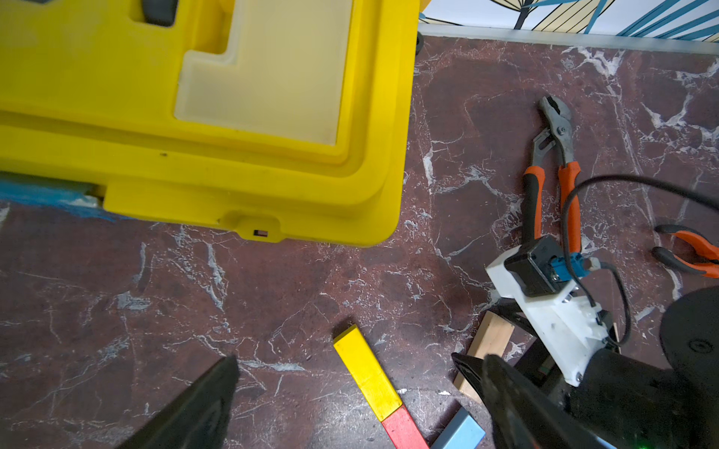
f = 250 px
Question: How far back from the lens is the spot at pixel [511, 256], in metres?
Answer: About 0.194 m.

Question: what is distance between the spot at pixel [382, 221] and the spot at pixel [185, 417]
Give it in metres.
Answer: About 0.100 m.

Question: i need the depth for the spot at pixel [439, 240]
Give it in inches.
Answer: Around 11.9 in.

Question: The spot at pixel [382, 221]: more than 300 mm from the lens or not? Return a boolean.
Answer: False

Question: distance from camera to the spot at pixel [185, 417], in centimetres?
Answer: I'd estimate 6.8 cm.

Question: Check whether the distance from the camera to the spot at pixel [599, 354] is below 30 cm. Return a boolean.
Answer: True

